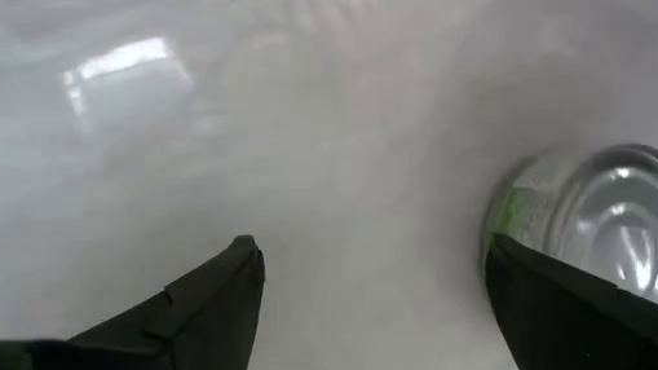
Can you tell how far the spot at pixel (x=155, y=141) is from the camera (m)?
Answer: About 0.121 metres
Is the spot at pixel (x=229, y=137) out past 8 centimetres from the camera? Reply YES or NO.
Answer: YES
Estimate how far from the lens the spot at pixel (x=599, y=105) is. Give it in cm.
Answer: About 18.6 centimetres
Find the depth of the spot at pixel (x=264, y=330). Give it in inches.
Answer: About 5.3 inches
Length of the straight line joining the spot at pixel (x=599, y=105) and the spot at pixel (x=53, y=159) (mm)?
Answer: About 211 millimetres
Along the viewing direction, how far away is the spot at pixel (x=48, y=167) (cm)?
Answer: About 11.2 centimetres
